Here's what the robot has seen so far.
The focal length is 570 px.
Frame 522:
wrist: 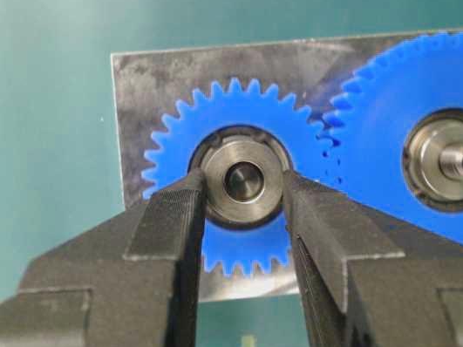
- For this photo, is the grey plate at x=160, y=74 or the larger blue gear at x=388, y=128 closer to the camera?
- the larger blue gear
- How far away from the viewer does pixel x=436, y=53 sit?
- I'd estimate 0.183 m.
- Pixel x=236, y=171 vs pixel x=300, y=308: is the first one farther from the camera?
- no
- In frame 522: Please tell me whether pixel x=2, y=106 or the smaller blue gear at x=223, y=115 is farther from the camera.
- Probably pixel x=2, y=106.
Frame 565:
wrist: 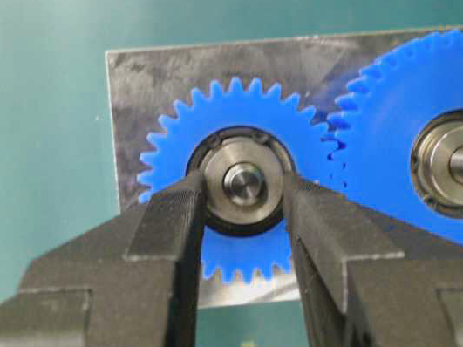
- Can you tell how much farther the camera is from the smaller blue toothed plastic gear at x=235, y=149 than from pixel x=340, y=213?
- Close to 0.055 m.
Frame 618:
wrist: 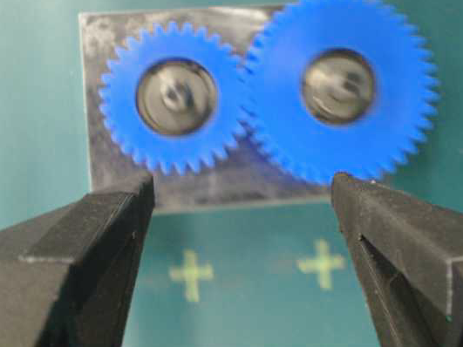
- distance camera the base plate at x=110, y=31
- Depth: 0.270 m.
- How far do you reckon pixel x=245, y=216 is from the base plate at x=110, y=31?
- Around 0.116 m, point to point.
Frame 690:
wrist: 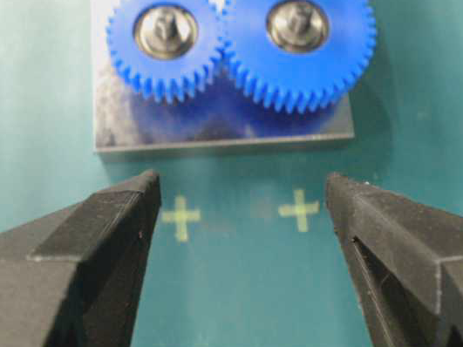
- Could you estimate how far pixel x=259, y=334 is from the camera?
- Estimated at 0.315 m.
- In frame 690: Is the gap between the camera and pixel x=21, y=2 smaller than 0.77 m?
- yes
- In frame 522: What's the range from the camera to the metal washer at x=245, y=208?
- Depth: 0.172 m.
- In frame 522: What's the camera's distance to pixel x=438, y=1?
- Around 0.246 m.
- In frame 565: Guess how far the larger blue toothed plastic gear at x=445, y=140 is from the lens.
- It's roughly 0.175 m from the lens.
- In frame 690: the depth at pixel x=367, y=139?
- About 0.350 m from the camera.
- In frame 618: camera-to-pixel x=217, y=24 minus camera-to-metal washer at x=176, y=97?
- By about 0.047 m.
